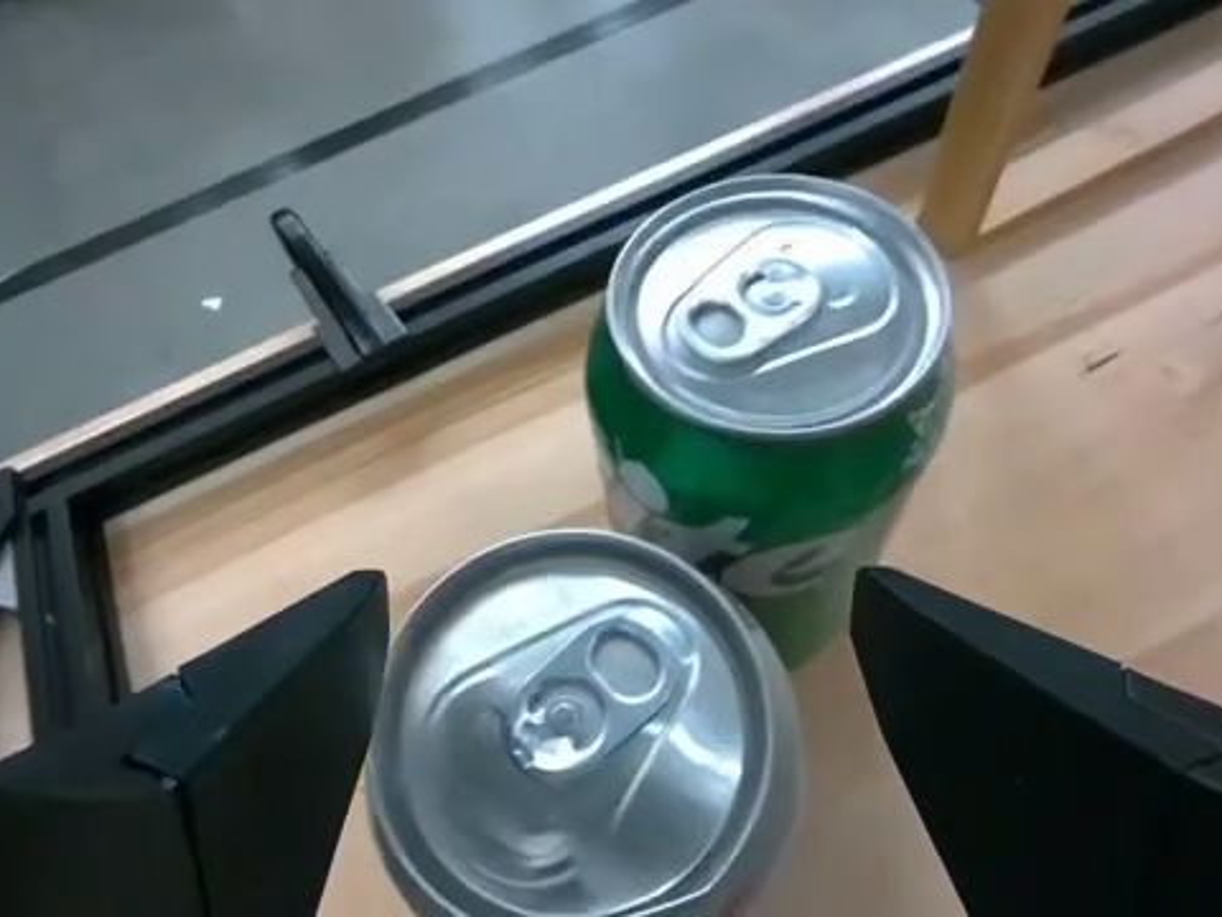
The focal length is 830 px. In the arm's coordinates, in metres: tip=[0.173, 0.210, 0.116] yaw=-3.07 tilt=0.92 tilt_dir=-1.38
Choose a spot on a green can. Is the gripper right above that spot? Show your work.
Green can: pixel (782, 383)
Where the gripper would land: (632, 624)
Error right in the picture ≈ 0.025 m
Error up in the picture ≈ 0.034 m
Picture right, in the arm's axes = (cos(yaw), sin(yaw)) = (cos(-3.07), sin(-3.07)) = (-0.997, -0.072)
Picture up, in the arm's axes = (-sin(yaw), cos(yaw)) = (0.072, -0.997)
Move = error right × picture right + error up × picture up = 0.025 × (-0.997, -0.072) + 0.034 × (0.072, -0.997) = (-0.022, -0.036) m
Target = tip + move = (0.173, 0.210) + (-0.022, -0.036) = (0.151, 0.174) m
Distance to move = √((-0.022)² + (-0.036)²) = 0.042 m
Lined up (within 0.02 m)? 0.042 ≥ 0.02, so no
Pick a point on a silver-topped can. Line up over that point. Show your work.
Silver-topped can: pixel (574, 727)
Where the gripper would land: (632, 624)
Error right in the picture ≈ -0.008 m
Error up in the picture ≈ -0.013 m
Picture right, in the arm's axes = (cos(yaw), sin(yaw)) = (cos(-3.07), sin(-3.07)) = (-0.997, -0.072)
Picture up, in the arm's axes = (-sin(yaw), cos(yaw)) = (0.072, -0.997)
Move = error right × picture right + error up × picture up = -0.008 × (-0.997, -0.072) + (-0.013) × (0.072, -0.997) = (0.007, 0.014) m
Target = tip + move = (0.173, 0.210) + (0.007, 0.014) = (0.180, 0.224) m
Distance to move = √(0.007² + 0.014²) = 0.016 m
Lined up already (within 0.02 m)? 0.016 < 0.02, so yes
